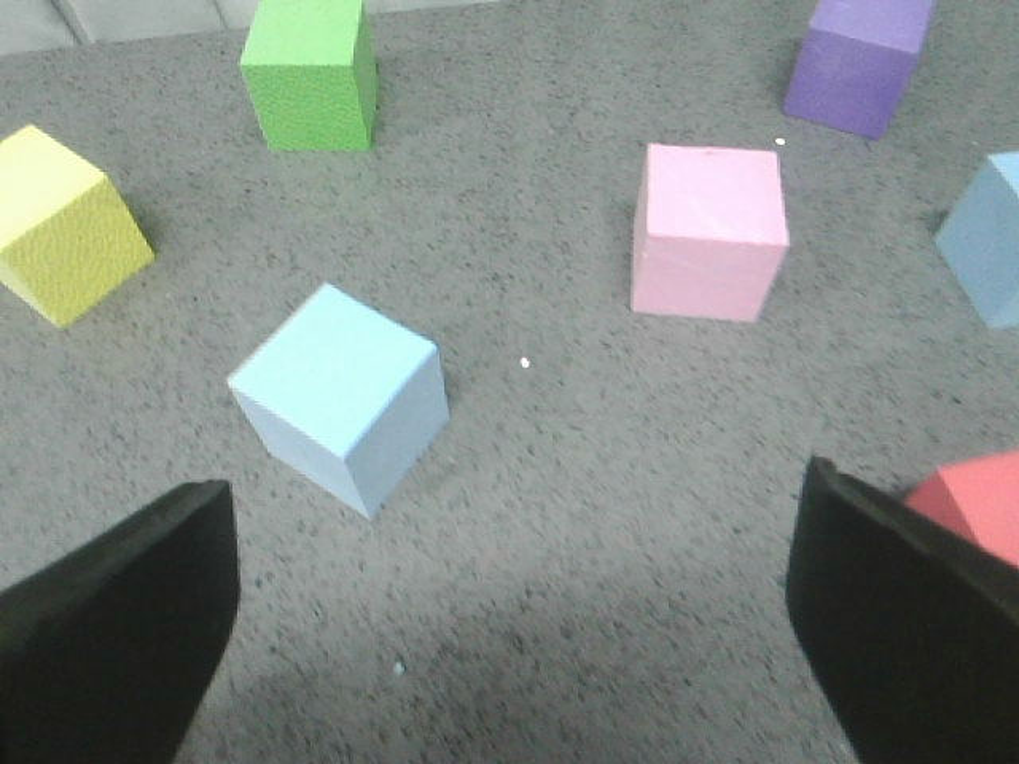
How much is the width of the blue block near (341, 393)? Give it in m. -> 0.083m.
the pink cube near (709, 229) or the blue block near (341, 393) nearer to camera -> The blue block.
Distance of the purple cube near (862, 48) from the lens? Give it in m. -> 0.432m.
